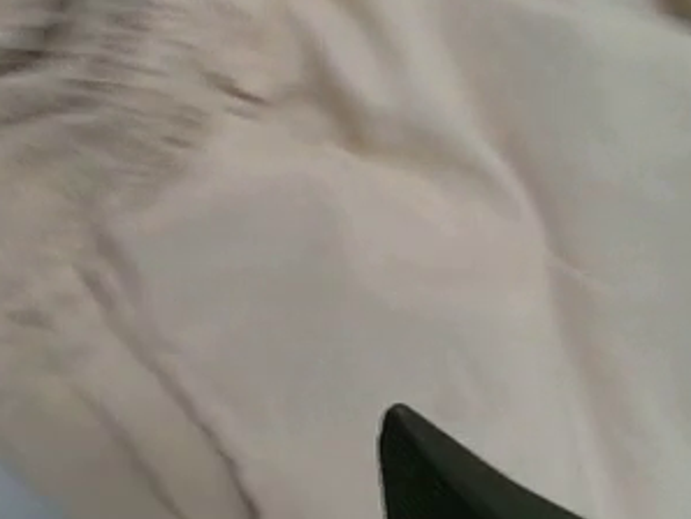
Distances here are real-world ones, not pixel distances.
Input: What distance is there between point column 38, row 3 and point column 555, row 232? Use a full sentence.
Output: Between point column 38, row 3 and point column 555, row 232, the distance is 175 mm.
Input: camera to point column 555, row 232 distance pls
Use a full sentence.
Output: The estimated depth of point column 555, row 232 from the camera is 299 mm.
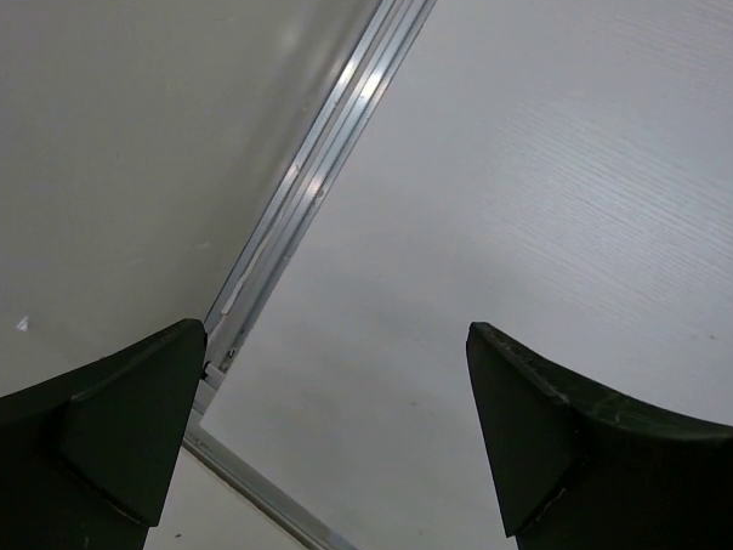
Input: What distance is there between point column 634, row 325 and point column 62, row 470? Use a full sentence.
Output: Between point column 634, row 325 and point column 62, row 470, the distance is 369 mm.
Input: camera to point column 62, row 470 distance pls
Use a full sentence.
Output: The estimated depth of point column 62, row 470 from the camera is 78 mm.
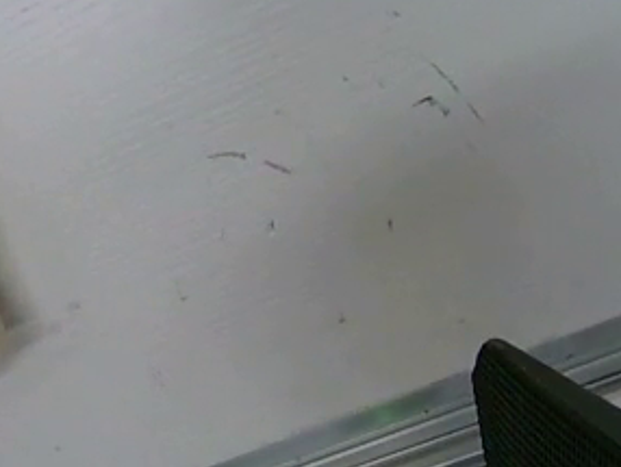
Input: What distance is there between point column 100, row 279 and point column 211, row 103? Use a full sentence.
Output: Between point column 100, row 279 and point column 211, row 103, the distance is 96 mm.
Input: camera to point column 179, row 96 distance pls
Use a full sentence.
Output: The estimated depth of point column 179, row 96 from the camera is 349 mm.
